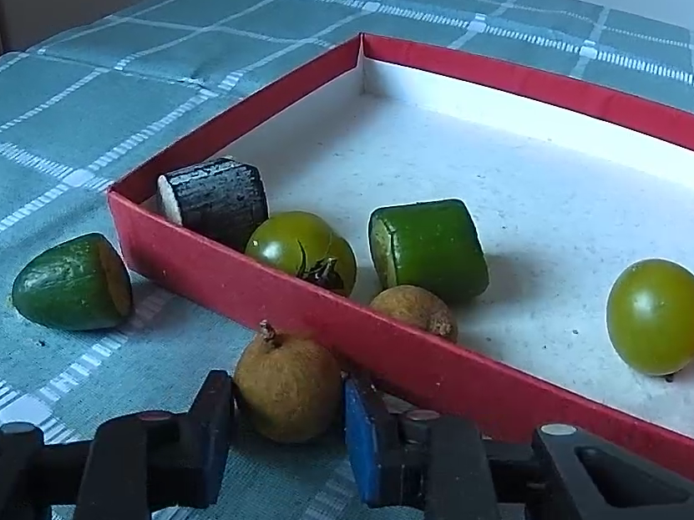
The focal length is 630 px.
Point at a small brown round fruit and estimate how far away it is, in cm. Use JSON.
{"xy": [286, 380], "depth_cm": 13.4}
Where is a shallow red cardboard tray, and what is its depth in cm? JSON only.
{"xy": [429, 372], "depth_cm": 15.4}
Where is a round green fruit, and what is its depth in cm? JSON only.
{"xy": [657, 315], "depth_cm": 15.7}
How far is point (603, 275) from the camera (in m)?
0.209
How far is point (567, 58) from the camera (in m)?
0.406
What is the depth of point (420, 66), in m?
0.313
